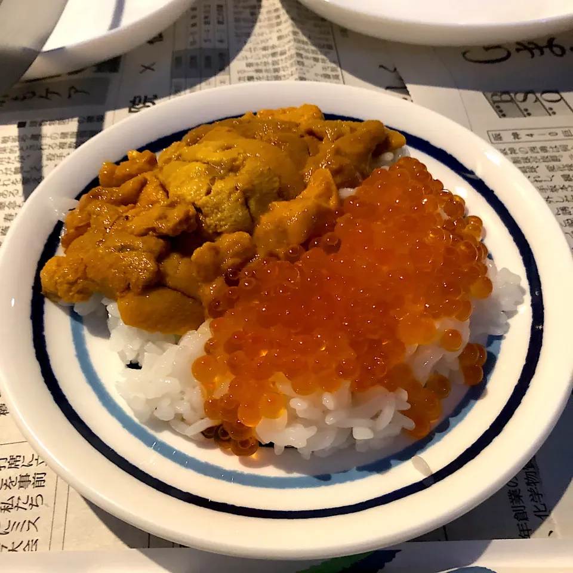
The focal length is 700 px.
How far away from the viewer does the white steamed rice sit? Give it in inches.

8.6 inches

